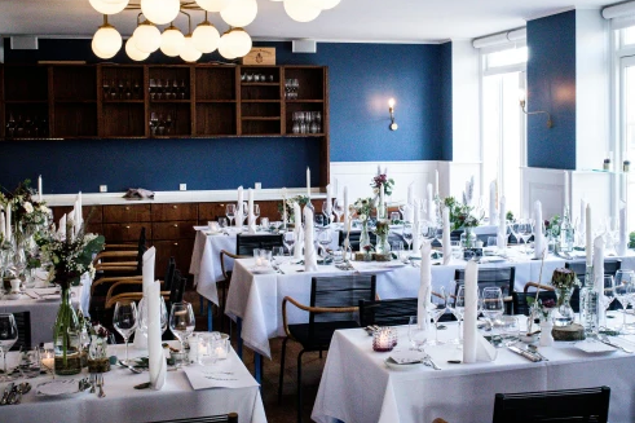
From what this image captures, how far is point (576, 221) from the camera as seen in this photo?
755 centimetres

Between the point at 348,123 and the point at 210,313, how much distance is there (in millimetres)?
5524

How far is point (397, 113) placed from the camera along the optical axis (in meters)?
12.3

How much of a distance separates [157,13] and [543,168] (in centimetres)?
608

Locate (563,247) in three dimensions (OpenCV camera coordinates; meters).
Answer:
(2.02, 0.30, 6.80)

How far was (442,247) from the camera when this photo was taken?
6486 mm

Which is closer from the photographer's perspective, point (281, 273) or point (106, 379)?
point (106, 379)

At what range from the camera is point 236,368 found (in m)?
3.50

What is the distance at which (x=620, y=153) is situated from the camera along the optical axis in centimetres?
903

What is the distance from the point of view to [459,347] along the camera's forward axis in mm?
3737

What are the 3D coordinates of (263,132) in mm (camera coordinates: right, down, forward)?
(-752, -1100, 11684)

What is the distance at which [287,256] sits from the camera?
21.9 feet

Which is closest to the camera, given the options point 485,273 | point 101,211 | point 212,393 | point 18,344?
point 212,393

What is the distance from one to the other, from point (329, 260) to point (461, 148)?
6.15m

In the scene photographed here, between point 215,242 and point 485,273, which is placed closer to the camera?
point 485,273

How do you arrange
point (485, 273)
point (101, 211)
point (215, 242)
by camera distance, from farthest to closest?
point (101, 211) > point (215, 242) > point (485, 273)

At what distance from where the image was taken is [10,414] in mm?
3107

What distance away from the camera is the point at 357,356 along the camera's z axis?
373 centimetres

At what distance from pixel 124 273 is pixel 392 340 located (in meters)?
4.70

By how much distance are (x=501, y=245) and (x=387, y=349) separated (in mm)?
3777

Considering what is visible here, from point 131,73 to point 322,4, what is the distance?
7131 millimetres

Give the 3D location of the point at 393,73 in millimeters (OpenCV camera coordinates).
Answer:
(1123, -2036, 12224)

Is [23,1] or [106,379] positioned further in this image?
[23,1]
